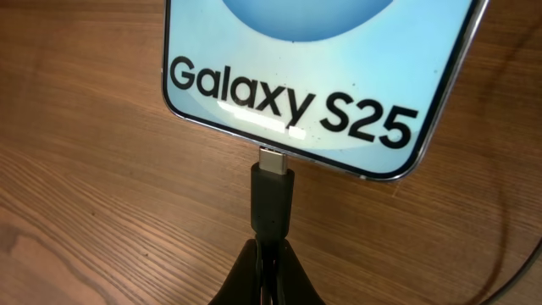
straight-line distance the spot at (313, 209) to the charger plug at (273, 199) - 8.2 inches.
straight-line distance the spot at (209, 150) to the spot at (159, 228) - 4.6 inches.
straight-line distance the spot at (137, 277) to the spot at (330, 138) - 14.5 inches.
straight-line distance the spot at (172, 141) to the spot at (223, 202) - 4.1 inches.
